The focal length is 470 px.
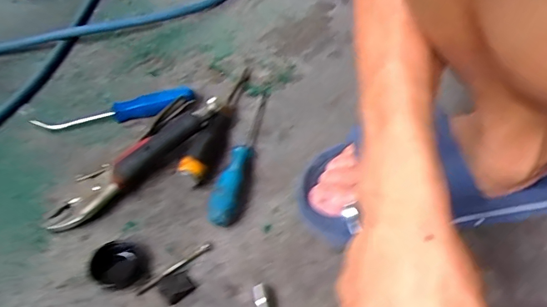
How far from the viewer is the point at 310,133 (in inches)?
20.96

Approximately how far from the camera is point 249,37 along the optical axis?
2.206ft

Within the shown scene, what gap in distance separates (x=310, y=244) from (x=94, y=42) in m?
0.455

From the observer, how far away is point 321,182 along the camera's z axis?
0.450 meters

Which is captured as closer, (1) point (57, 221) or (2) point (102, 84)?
(1) point (57, 221)

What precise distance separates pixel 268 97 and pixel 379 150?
307mm

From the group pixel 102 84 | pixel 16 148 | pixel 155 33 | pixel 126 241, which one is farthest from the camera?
pixel 155 33

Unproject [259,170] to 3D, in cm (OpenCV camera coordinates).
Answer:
(-1.5, 1.8, 50.2)

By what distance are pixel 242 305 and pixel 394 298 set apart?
0.579 feet

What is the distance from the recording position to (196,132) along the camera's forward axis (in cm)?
51.8

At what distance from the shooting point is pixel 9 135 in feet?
1.829

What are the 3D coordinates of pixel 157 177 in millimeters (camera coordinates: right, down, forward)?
(-126, 26, 504)

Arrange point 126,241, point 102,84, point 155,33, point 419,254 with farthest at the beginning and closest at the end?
point 155,33 → point 102,84 → point 126,241 → point 419,254

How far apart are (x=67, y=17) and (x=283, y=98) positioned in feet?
1.438

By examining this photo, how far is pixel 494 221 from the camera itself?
0.432 m

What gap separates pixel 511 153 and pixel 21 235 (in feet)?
1.501

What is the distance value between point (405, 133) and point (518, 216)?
0.230 m

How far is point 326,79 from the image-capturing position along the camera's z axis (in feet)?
1.967

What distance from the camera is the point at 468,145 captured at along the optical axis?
0.402 meters

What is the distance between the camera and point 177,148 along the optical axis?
0.508m

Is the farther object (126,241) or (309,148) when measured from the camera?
(309,148)

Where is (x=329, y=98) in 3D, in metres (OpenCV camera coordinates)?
(0.069, -0.067, 0.572)

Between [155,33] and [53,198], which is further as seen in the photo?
[155,33]
